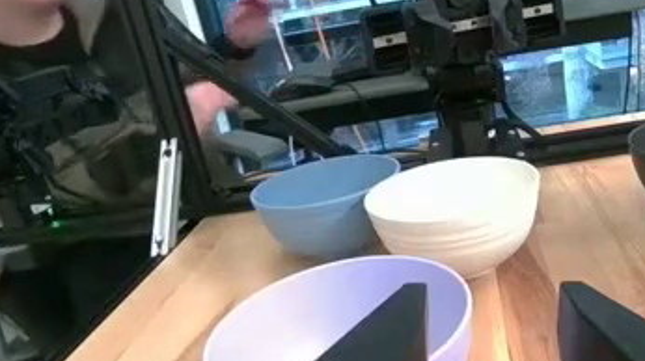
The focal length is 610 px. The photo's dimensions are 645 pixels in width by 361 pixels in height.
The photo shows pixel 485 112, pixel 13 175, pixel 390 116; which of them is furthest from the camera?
pixel 390 116

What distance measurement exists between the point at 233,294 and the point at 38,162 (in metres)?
0.44

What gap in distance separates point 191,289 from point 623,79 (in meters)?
2.99

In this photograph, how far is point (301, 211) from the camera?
550 mm

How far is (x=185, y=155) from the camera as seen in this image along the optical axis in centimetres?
80.7

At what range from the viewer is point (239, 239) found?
0.72m

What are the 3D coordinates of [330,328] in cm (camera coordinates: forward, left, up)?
(39.0, -0.6, -9.5)

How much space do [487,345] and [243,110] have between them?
0.54 meters

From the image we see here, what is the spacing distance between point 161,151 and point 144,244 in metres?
0.16

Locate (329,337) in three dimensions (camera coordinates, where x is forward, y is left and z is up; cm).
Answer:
(39.0, -0.5, -10.1)

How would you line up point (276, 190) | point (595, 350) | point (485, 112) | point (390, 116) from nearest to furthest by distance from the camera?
point (595, 350), point (276, 190), point (485, 112), point (390, 116)

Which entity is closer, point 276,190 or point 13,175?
point 276,190

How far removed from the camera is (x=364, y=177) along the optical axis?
0.66 m

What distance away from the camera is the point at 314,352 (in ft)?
1.26

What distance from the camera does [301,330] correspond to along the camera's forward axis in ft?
1.28

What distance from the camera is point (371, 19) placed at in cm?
53.6

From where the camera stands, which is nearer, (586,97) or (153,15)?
(153,15)

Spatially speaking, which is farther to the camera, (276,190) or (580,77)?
(580,77)

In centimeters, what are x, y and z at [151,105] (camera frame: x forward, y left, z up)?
(78.6, 20.0, 9.0)

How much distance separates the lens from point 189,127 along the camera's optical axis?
799 millimetres

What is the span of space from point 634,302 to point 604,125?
1.438ft

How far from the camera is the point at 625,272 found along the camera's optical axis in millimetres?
438

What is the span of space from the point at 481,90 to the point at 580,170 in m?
0.15
